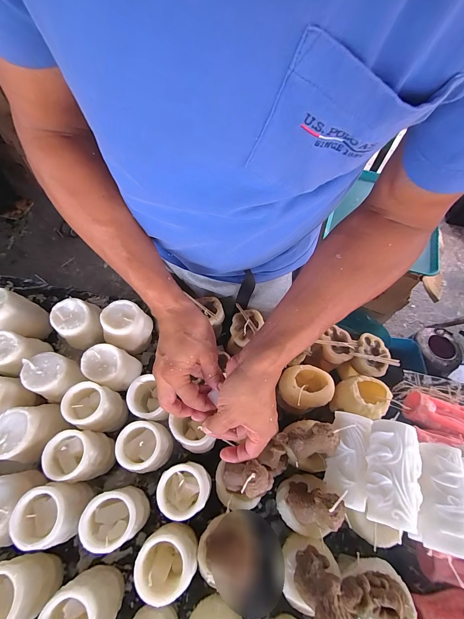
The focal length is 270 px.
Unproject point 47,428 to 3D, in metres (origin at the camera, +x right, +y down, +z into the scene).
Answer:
(-0.262, 0.169, 0.374)

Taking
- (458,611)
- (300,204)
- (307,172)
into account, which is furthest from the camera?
(458,611)

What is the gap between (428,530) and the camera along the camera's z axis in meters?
0.296

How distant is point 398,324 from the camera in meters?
1.345

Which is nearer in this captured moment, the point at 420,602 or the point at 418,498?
the point at 418,498

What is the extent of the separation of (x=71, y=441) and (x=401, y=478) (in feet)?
1.345

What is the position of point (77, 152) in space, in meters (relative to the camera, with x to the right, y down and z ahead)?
(-0.163, -0.164, 0.287)

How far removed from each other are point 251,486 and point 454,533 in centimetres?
21.2

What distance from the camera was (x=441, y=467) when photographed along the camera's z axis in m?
0.316

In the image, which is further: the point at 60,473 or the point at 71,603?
the point at 60,473

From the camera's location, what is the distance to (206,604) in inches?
12.41

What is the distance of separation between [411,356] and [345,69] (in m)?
1.151

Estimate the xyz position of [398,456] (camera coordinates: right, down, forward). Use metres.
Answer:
(0.190, 0.167, 0.309)

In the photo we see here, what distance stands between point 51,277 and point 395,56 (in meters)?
1.556

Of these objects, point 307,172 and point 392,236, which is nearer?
point 307,172

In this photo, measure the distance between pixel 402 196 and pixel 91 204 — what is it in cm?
32.5

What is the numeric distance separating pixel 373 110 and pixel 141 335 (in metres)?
0.420

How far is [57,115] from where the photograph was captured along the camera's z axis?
0.871 feet

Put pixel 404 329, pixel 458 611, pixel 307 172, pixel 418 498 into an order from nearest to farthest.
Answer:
pixel 307 172 → pixel 418 498 → pixel 458 611 → pixel 404 329

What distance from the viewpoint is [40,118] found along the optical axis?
0.260 meters

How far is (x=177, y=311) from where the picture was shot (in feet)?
1.061

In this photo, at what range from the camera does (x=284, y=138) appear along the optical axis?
18.8 cm

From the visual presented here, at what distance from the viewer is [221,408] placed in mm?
303
